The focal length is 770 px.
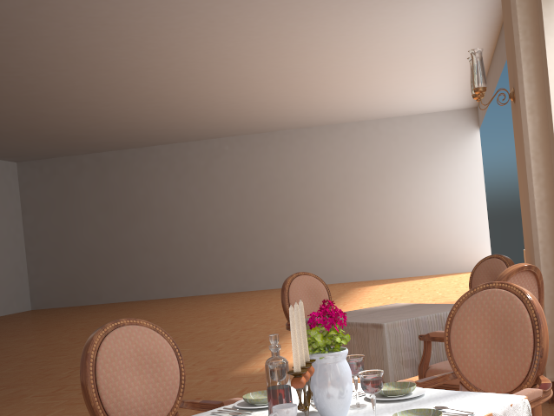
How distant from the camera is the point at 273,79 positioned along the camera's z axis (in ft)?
44.6

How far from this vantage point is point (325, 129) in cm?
1952

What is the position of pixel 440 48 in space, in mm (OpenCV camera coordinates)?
(2619, -2551, 12328)

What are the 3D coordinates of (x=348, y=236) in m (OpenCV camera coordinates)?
(1.81, 0.72, 19.32)

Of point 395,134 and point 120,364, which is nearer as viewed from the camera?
point 120,364

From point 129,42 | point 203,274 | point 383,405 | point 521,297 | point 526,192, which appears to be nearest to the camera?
point 383,405

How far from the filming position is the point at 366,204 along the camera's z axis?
63.1 feet

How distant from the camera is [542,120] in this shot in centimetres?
464

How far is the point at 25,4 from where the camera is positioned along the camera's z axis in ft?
28.5

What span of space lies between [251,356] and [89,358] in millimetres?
5566

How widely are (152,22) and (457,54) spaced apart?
18.1 feet

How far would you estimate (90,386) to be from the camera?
8.09ft

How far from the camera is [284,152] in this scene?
1971 centimetres

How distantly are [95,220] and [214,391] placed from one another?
15.2m

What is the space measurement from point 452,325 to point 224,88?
11.6 m

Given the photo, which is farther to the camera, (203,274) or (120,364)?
(203,274)

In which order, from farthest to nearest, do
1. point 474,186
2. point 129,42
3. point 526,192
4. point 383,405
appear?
point 474,186 → point 129,42 → point 526,192 → point 383,405

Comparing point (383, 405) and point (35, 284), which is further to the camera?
point (35, 284)

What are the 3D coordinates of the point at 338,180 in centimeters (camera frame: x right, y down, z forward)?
(155, -70, 1941)

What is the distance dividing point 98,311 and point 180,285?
9.62ft

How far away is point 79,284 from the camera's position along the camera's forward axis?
20.8m

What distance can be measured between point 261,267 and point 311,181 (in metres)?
2.54

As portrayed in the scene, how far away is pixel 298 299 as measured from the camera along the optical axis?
5107mm
